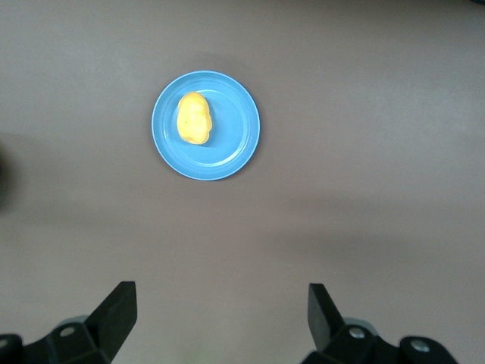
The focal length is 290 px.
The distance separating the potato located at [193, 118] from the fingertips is 394mm.
